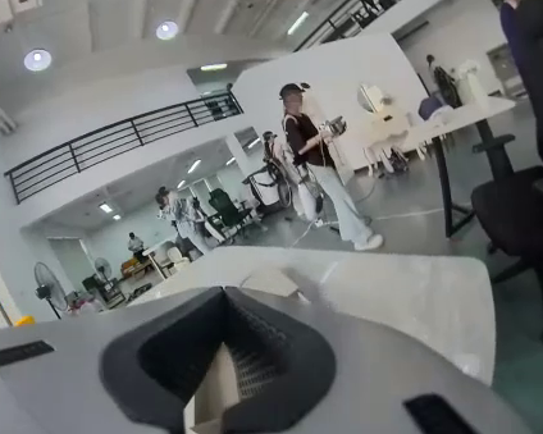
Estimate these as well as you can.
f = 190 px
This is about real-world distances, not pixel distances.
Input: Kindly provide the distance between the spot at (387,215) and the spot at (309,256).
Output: 1.94 m
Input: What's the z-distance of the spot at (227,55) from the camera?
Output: 4.92 m
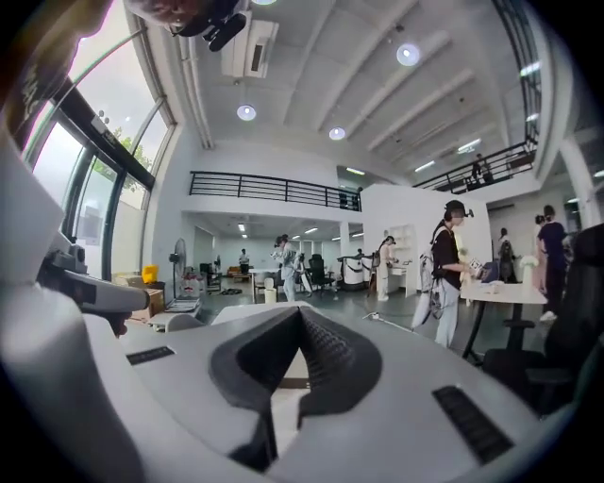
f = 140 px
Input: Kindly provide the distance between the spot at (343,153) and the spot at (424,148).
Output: 3.88 m
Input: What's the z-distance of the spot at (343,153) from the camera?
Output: 5.45 m
